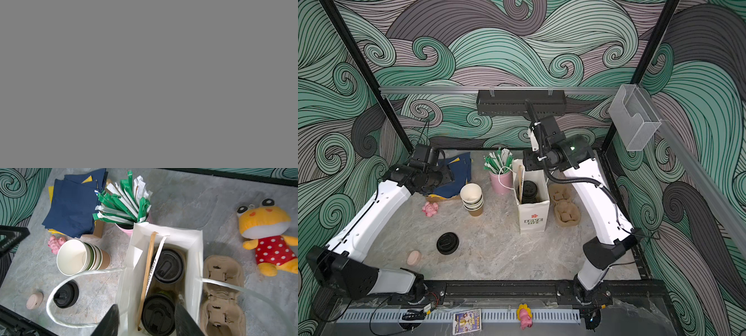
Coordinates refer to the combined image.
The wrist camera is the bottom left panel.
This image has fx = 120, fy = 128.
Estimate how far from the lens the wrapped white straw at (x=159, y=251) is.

24.9 cm.

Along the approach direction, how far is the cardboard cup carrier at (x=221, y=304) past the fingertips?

17.3 cm.

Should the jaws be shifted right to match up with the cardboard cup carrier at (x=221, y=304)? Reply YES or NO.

YES.

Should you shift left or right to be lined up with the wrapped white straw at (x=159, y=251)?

Right.

